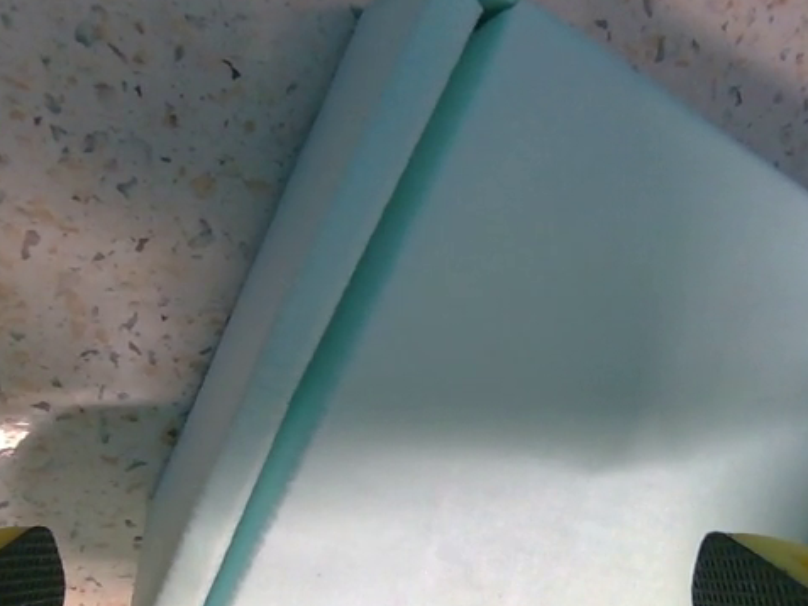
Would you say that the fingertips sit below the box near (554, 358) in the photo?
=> Yes.
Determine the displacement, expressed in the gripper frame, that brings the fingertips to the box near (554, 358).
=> In gripper coordinates, the offset from the fingertips to the box near (554, 358) is 1.0 inches right, 1.1 inches up and 0.5 inches forward.
